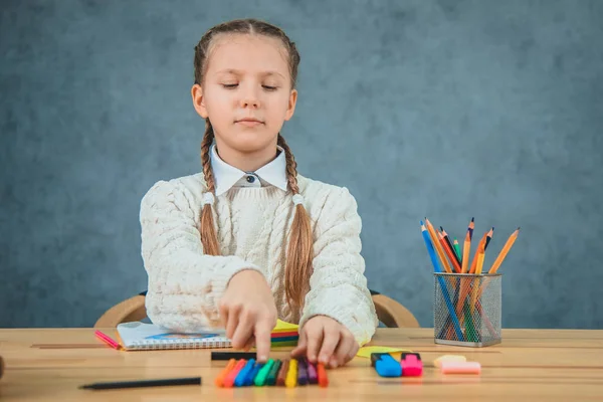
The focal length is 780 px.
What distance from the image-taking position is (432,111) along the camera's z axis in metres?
2.51

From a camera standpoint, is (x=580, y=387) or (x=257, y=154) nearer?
(x=580, y=387)

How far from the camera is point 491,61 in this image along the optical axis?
2516mm

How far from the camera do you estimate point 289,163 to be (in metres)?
1.29

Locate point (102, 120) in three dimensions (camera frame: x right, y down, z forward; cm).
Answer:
(-61, -25, 239)

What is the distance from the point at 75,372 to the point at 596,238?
2.10 metres

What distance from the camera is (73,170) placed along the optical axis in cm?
237

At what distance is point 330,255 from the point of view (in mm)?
1186

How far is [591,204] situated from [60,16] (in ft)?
5.83

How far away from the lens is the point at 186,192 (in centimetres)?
122

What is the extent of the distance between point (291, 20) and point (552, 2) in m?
0.85

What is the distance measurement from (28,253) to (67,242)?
0.40 feet

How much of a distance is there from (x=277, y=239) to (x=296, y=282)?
0.07m

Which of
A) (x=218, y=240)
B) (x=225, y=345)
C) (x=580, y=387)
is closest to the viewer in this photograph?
(x=580, y=387)

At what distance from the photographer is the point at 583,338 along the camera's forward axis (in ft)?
3.78

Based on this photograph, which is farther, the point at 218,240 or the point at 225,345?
the point at 218,240

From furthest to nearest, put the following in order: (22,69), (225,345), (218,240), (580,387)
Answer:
(22,69), (218,240), (225,345), (580,387)

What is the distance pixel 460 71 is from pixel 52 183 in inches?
52.4

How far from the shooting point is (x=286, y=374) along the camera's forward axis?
73 cm

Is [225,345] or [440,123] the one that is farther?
[440,123]

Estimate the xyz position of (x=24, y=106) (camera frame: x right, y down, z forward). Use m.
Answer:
(-0.84, -0.29, 2.36)

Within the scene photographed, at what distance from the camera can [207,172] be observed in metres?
1.25

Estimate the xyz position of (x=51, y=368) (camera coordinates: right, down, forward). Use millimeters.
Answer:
(-263, 176, 819)
